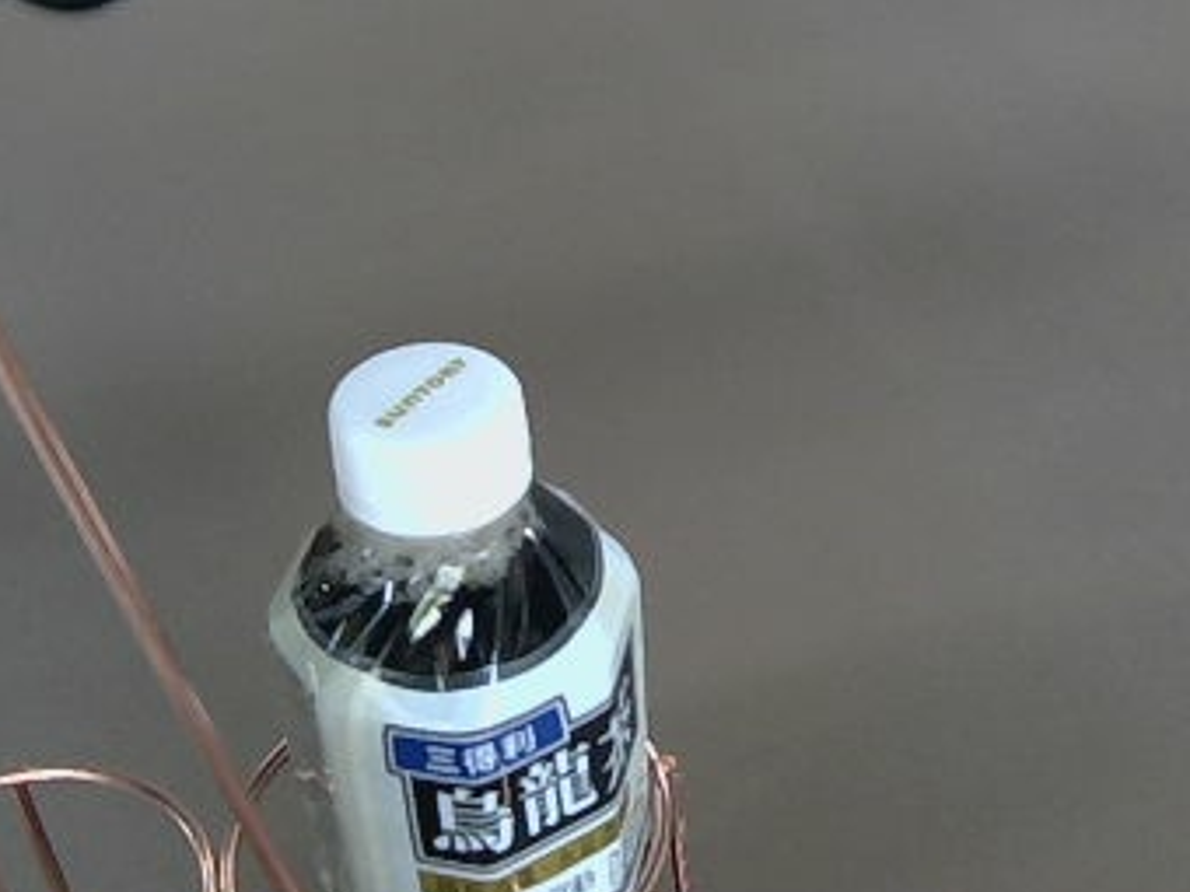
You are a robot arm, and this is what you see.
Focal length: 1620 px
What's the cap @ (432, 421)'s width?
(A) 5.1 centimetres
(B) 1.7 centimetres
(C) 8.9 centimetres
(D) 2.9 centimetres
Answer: D
